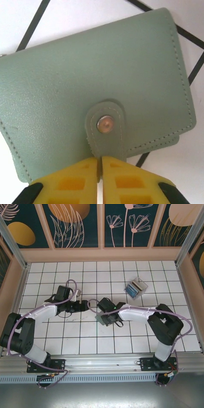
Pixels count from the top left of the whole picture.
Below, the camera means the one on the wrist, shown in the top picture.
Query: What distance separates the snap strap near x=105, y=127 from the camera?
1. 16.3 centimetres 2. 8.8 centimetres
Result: 2
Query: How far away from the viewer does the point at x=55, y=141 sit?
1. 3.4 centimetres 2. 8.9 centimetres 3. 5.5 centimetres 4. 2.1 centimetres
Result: 2
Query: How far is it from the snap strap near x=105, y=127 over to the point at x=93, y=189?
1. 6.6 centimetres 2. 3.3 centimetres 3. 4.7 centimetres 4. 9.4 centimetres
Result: 2
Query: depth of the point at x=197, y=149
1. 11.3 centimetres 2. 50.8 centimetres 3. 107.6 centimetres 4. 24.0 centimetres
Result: 1
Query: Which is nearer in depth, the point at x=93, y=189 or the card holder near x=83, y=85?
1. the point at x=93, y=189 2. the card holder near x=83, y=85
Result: 1
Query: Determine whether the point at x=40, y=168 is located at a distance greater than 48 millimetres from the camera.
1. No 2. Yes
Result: 2
